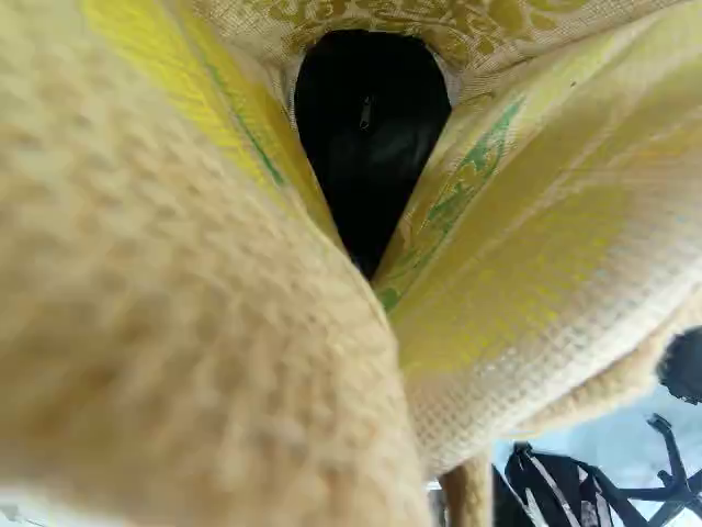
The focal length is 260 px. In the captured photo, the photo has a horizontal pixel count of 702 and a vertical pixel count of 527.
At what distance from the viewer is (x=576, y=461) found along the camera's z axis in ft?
3.689

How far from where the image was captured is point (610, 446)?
1134mm

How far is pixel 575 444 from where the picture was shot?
117.9 centimetres

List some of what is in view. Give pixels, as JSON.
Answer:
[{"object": "zipper", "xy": [368, 120]}]

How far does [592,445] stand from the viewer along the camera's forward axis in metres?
1.156
